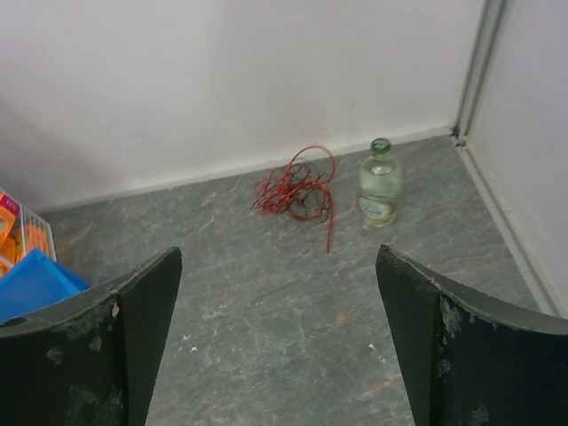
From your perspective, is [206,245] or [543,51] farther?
[206,245]

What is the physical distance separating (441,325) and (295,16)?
21.26 inches

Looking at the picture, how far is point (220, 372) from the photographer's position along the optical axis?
50.5 centimetres

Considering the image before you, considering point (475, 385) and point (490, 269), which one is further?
point (490, 269)

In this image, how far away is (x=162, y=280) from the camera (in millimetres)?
128

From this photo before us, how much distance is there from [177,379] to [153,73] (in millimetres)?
489

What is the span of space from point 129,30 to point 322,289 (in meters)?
0.496

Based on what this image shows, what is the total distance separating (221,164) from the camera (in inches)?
29.37

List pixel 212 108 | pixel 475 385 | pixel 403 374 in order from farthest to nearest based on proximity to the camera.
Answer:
pixel 212 108 → pixel 403 374 → pixel 475 385

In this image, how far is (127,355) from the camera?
98mm

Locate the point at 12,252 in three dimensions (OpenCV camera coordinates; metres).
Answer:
(-0.484, 0.070, 0.616)

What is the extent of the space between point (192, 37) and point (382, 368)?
0.559 m

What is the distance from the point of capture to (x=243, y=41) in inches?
21.42

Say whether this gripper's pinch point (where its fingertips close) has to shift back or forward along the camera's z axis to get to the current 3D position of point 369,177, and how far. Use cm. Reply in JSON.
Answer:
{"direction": "forward", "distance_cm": 36.2}

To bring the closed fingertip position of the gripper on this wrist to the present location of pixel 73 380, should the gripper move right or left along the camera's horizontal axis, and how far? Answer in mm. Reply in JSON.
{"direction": "left", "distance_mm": 42}

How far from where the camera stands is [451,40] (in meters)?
0.565

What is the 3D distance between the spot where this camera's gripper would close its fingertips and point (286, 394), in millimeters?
394

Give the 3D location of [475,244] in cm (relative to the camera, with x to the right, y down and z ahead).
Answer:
(30.0, 4.8, 53.7)

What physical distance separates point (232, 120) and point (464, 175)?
0.438 meters

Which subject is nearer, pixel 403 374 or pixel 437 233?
pixel 403 374

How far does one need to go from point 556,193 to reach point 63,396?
1.884ft

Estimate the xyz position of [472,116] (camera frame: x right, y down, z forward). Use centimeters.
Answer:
(36.1, -18.4, 65.3)

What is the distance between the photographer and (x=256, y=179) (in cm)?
71.1

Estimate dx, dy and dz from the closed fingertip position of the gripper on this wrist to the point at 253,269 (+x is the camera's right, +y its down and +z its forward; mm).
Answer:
(-47, 77, 443)

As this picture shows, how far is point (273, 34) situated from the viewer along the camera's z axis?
53.8cm

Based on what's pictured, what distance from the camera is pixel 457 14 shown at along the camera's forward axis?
20.93 inches

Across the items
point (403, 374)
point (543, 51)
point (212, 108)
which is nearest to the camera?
point (403, 374)
